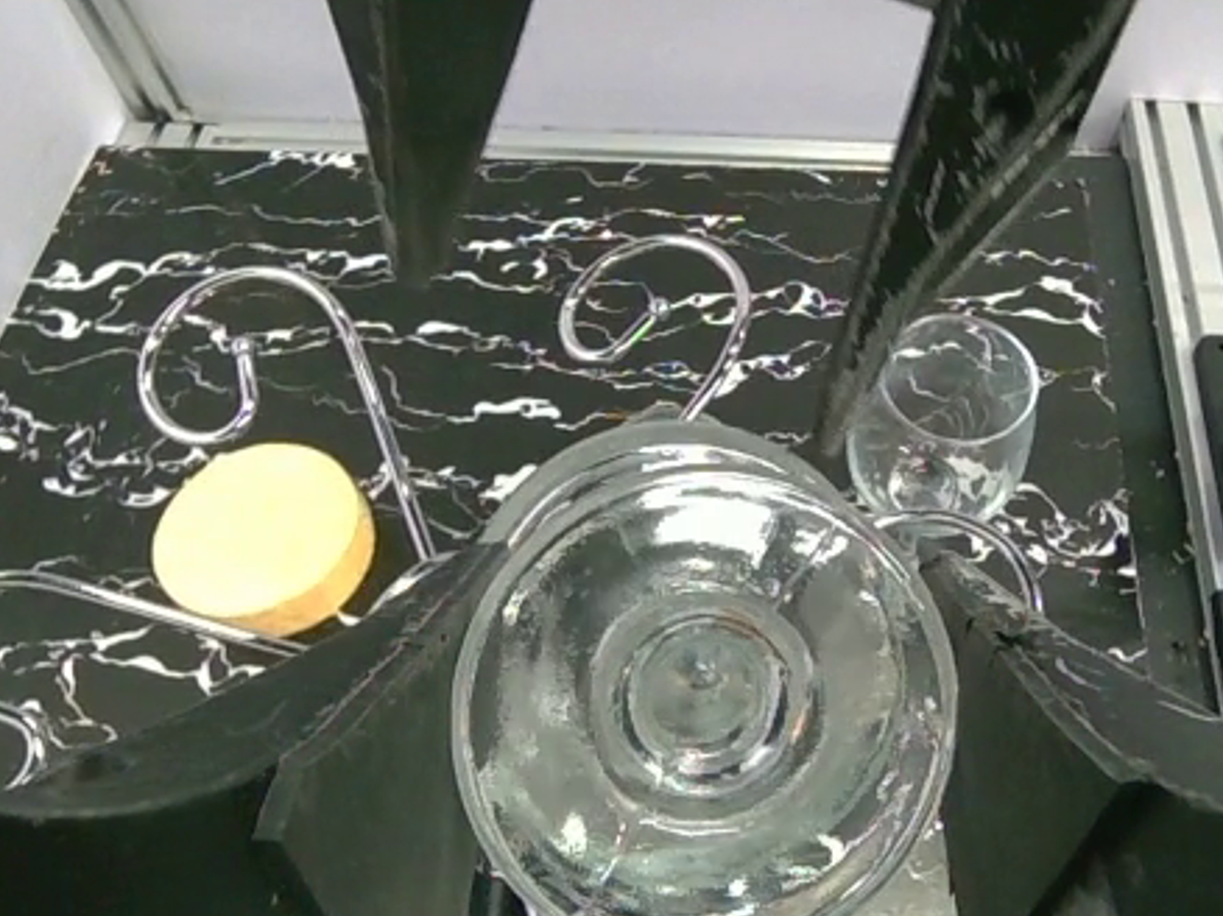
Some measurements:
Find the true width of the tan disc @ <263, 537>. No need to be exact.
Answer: 11 centimetres
